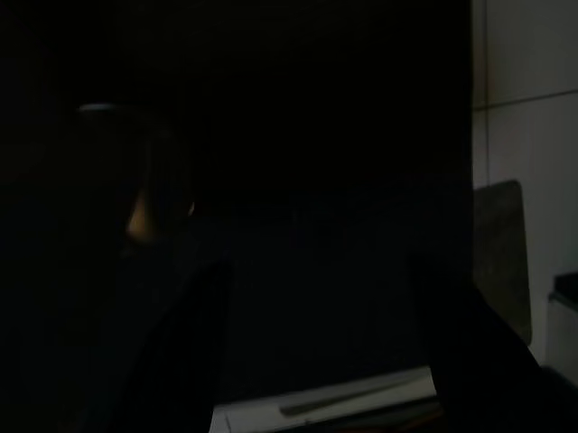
Depth-wise, of the spot at pixel (x=519, y=192) and the spot at pixel (x=335, y=414), the nearer is the spot at pixel (x=519, y=192).
The camera sees the spot at pixel (x=514, y=236) at a depth of 71.5cm.
The estimated depth of the spot at pixel (x=516, y=202) from the camera is 69.9cm.
